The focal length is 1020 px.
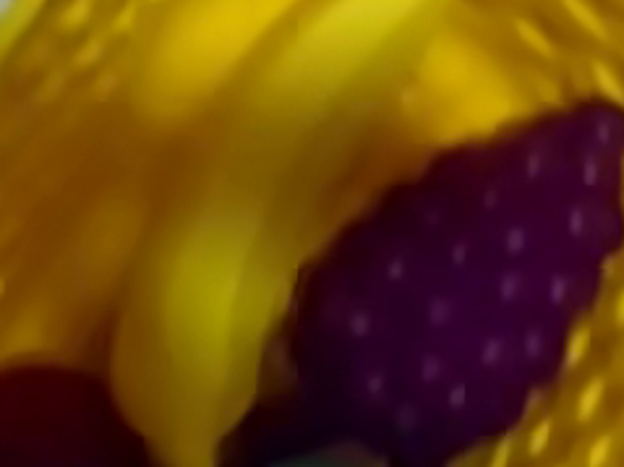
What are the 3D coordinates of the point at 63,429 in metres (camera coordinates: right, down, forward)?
(-0.048, 0.038, 0.191)

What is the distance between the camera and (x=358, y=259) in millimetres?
236

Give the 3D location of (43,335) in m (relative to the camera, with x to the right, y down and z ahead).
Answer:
(-0.062, 0.023, 0.227)

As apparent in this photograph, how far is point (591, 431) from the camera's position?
0.808ft

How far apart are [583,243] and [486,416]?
48 mm

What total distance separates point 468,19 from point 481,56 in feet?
0.04

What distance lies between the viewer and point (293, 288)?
0.25m

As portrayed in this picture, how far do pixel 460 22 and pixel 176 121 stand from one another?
0.268 ft

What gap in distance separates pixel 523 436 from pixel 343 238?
0.238 ft

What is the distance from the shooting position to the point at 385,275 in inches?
9.07

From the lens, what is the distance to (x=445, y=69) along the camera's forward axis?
27.6 centimetres

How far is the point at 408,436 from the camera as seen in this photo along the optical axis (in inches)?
8.97

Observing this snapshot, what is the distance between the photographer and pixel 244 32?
0.852 ft

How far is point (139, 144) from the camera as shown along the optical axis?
249 millimetres

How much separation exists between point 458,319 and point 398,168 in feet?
0.19

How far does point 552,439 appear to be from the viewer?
255 mm

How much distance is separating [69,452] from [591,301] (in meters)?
0.15

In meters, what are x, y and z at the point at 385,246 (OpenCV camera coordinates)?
(0.017, 0.003, 0.235)
